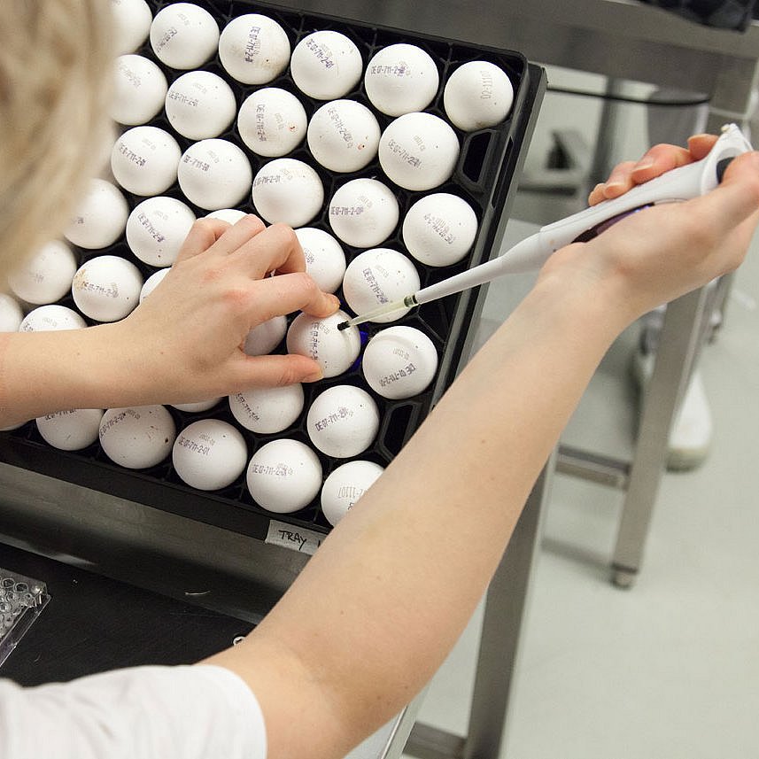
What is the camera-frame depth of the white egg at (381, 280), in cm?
80.2
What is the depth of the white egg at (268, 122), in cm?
86.9
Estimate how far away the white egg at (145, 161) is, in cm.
88.6
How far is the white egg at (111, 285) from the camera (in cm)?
84.9
